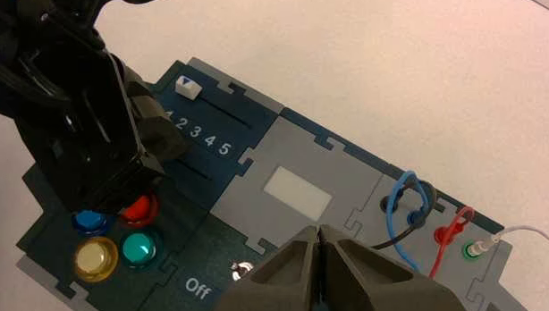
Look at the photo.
The camera sees pixel 502,144 at a depth of 38.8 centimetres.
The image puts pixel 180,85 at a depth of 32.1 centimetres.
The camera sees pixel 326,213 at a depth of 28.6 centimetres.
